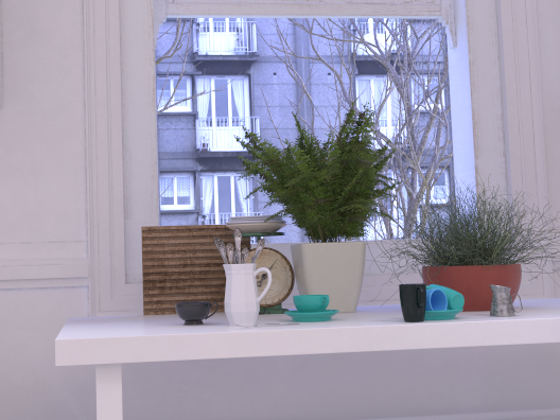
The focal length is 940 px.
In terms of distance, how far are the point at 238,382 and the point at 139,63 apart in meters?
1.02

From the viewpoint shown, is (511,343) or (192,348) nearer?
(192,348)

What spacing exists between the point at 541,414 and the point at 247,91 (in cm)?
379

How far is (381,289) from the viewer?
9.65 ft

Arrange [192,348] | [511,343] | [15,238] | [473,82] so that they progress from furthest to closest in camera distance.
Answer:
[473,82] → [15,238] → [511,343] → [192,348]

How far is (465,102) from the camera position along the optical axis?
10.3 ft

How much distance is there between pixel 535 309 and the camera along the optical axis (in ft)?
7.45

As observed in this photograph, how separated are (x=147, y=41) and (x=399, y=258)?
3.41ft

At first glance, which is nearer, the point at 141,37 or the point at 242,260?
the point at 242,260

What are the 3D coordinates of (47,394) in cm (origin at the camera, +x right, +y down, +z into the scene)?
(-68, 54, 274)

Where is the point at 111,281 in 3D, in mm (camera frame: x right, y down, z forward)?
(-501, 213, 2789)

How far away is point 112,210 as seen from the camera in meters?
2.81

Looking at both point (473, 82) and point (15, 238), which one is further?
point (473, 82)

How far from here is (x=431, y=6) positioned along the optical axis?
125 inches

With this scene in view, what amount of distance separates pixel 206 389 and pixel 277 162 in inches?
34.8

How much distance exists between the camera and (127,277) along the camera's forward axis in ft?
9.31

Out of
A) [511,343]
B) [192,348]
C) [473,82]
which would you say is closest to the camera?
[192,348]

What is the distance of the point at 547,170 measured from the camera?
307 centimetres

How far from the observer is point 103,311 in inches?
109

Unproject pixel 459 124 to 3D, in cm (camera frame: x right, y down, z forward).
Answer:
(60, -29, 318)

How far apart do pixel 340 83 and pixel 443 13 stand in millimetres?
1723

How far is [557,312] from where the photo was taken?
213 cm

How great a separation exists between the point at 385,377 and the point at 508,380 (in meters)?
0.40
